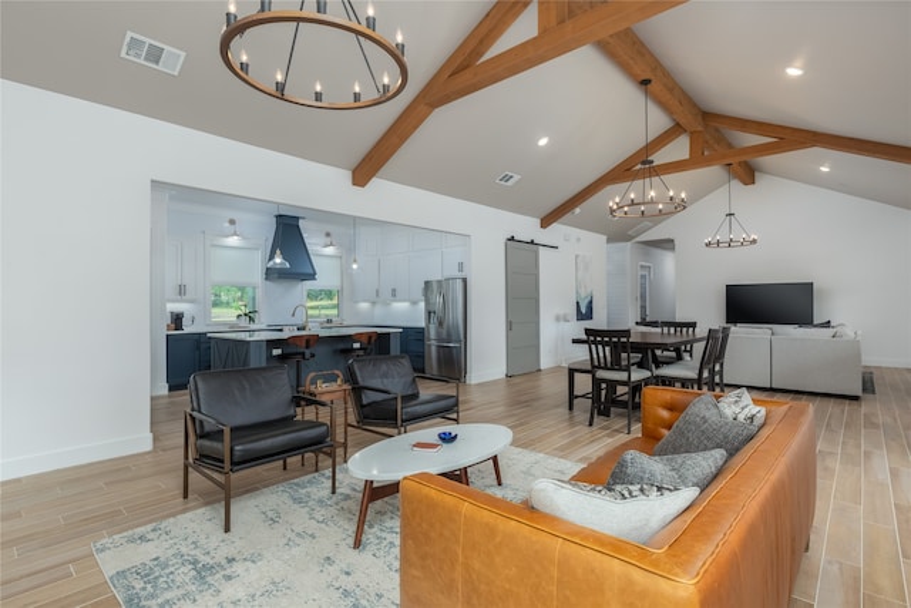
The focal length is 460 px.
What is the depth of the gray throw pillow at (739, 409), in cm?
216.0
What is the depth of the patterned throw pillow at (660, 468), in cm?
132.8
